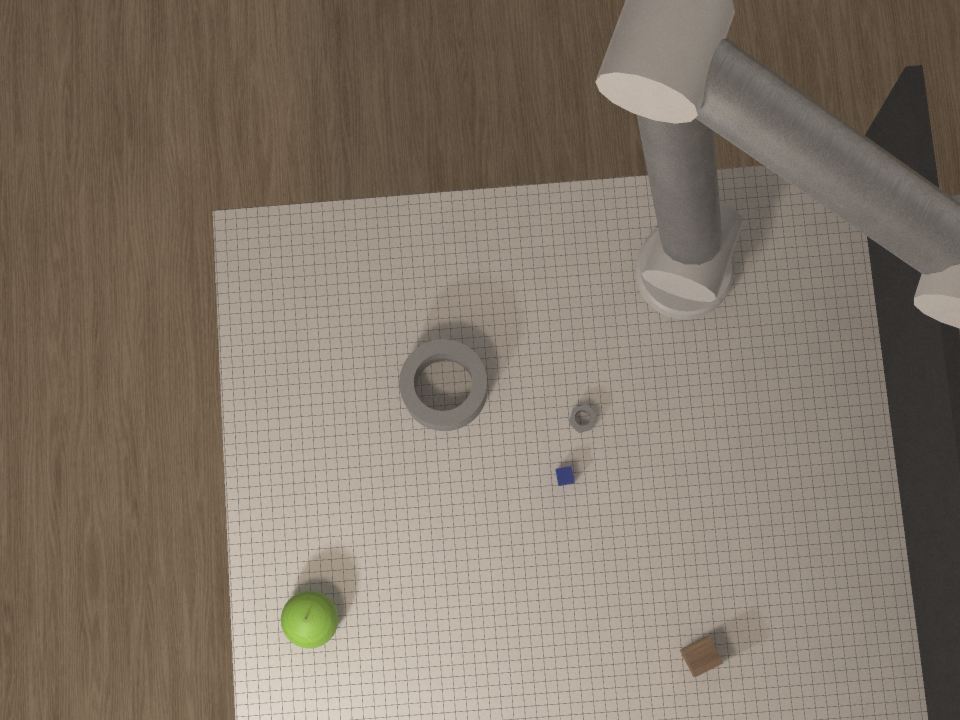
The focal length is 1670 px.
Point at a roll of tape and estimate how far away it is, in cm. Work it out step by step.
Location: (430, 357)
Endpoints: (443, 339), (443, 430)
Apparent span = 430 − 339 = 91 px
Physical span ≈ 11.9 cm
Distance from the camera = focal length × physical span / apparent span = 1670 × 11.9 / 91 = 218.4 cm
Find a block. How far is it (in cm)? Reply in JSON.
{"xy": [564, 476], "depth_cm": 215.8}
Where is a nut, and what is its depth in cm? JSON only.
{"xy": [586, 410], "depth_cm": 217.8}
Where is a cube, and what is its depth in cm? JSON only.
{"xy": [701, 656], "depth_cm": 209.0}
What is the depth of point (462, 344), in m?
2.169
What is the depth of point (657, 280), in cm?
210.4
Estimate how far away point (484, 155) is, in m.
3.168
